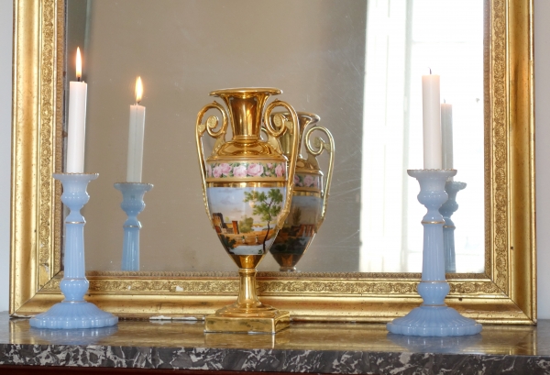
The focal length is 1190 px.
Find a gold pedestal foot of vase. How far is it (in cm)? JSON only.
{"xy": [247, 312], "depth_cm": 170.2}
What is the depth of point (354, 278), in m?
1.822
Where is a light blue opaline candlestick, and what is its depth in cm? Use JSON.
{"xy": [433, 269], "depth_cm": 170.1}
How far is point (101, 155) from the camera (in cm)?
190.2
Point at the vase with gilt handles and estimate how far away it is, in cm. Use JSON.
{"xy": [247, 194], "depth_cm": 167.8}
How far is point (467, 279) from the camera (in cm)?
180.7
